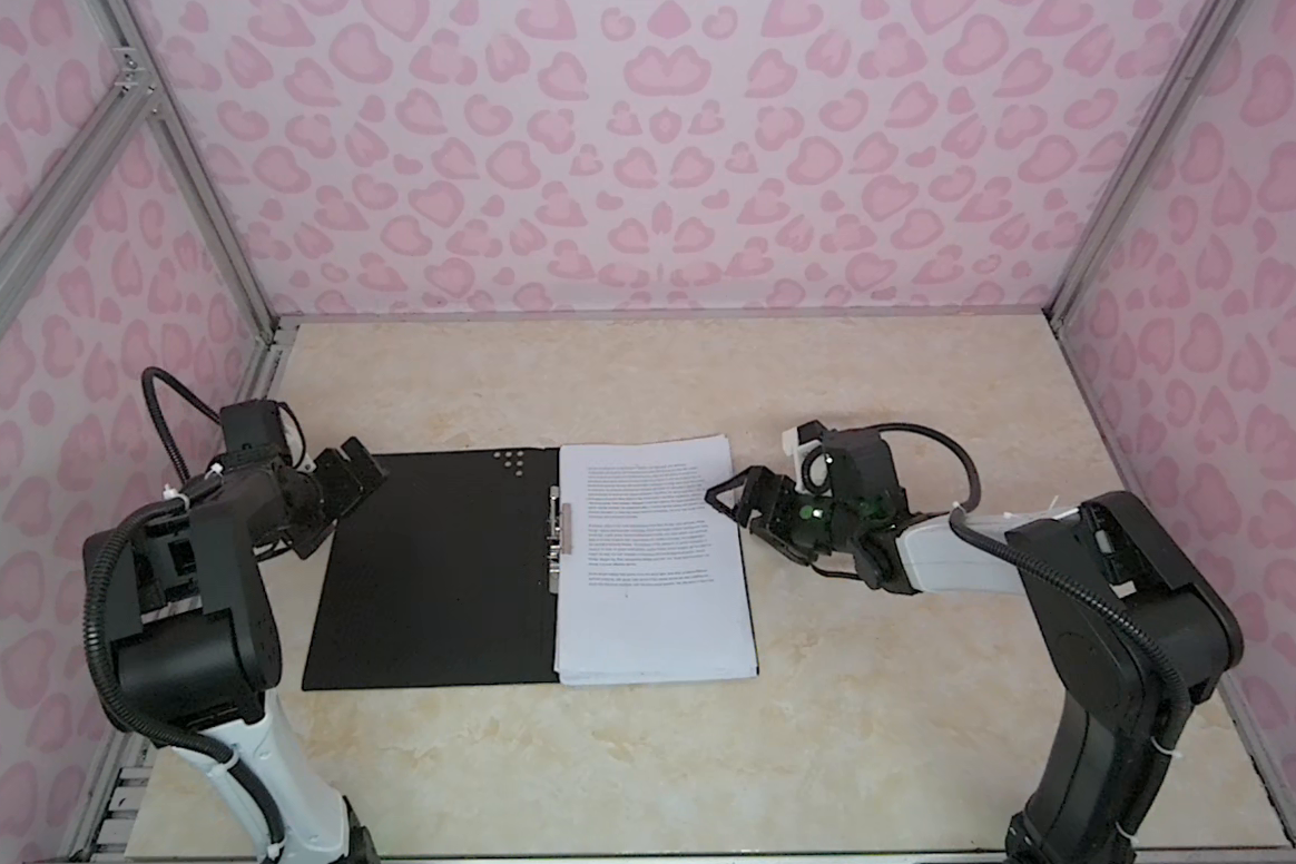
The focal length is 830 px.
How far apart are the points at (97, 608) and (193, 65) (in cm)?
74.0
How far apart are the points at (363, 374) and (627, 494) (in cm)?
43.1
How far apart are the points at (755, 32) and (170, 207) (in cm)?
74.3
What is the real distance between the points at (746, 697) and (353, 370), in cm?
69.7
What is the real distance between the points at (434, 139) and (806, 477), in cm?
61.5
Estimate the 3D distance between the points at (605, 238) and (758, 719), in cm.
65.2
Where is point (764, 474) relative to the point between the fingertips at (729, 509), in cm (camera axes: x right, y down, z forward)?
2.6, -4.9, -8.3
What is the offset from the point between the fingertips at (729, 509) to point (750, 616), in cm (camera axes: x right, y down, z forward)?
1.6, 11.1, -5.3
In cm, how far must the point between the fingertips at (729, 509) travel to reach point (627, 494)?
13.0
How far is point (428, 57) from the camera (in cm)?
96.8
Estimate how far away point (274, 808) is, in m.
0.581
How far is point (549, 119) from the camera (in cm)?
102.8
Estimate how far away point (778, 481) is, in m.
0.887
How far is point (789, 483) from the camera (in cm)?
89.6
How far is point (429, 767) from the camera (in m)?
0.837
